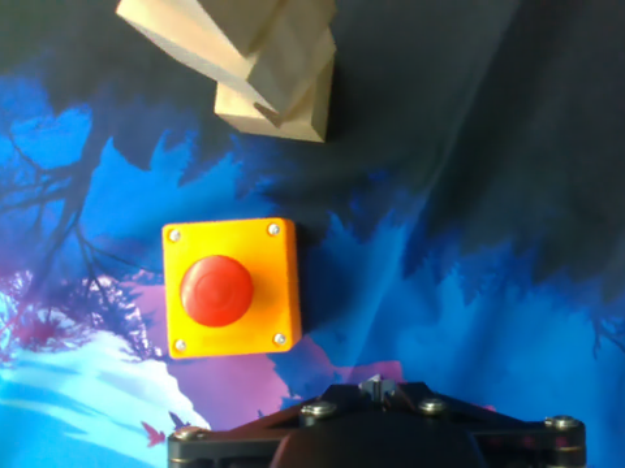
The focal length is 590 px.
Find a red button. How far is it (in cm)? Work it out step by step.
Position in the image: (218, 286)
Endpoints: (181, 291), (251, 291)
Apparent size = 251 - 181 = 70 px
Physical size ≈ 3.8 cm
Distance from the camera = focal length × physical size / apparent size = 590 × 3.8 / 70 = 32.0 cm
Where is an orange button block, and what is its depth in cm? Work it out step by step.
Position in the image: (229, 258)
Endpoints: (227, 221), (235, 354)
Apparent size = √((235 - 227)² + (354 - 221)²) = 133 px
Physical size ≈ 7.8 cm
Distance from the camera = focal length × physical size / apparent size = 590 × 7.8 / 133 = 34.6 cm
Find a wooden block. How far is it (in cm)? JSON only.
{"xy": [304, 124], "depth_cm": 35.5}
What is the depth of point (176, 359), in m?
0.41
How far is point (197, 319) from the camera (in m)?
0.32
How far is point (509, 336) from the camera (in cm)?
40.0
